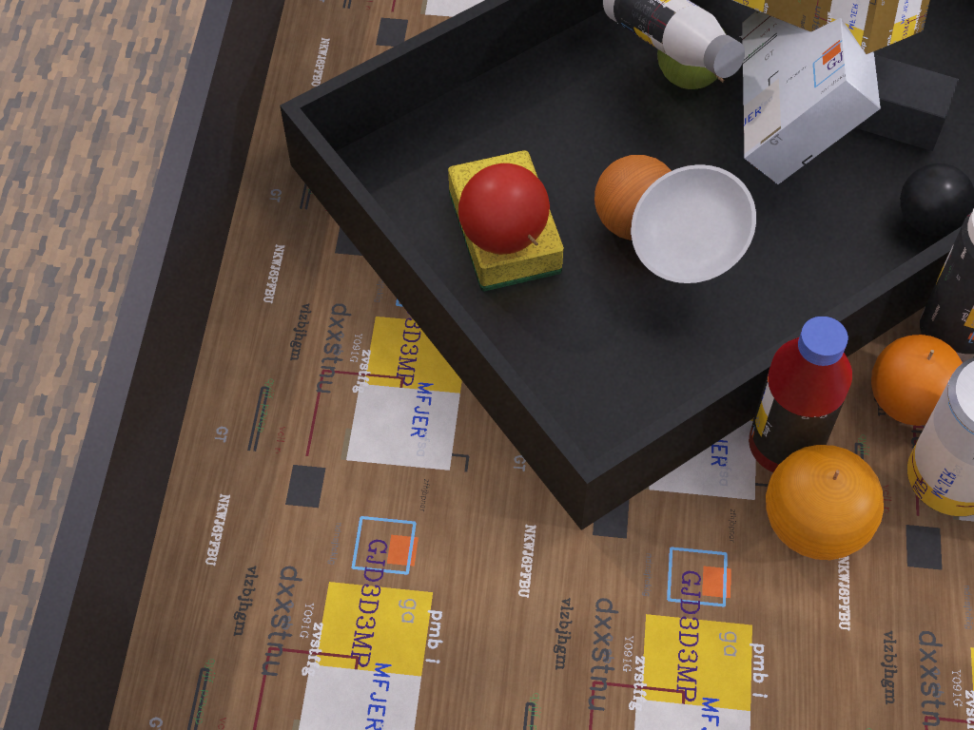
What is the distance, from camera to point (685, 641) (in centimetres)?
102.7

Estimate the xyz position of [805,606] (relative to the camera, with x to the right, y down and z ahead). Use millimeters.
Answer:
(220, 167, 1040)

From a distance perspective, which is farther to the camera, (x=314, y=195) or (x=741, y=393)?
(x=314, y=195)

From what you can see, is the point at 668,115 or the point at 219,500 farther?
the point at 668,115

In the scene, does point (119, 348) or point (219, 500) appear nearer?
point (119, 348)

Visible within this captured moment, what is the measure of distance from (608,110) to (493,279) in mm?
205

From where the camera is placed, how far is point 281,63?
1.294 metres

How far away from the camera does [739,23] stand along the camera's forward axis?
1.313 m

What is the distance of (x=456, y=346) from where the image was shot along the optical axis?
1101 mm

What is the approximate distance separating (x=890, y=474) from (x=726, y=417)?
0.425 ft

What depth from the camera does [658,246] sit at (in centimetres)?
113.6

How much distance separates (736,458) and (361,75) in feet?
1.374

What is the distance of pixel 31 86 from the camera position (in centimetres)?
206.7

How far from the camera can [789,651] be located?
3.357ft

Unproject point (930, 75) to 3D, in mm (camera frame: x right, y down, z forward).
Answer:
(361, -236, 1225)

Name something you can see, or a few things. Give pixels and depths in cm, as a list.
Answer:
- box (801, 91): 114.2 cm
- bowl (693, 223): 113.3 cm

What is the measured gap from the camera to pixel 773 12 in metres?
1.197

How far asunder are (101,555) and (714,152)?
0.599 meters
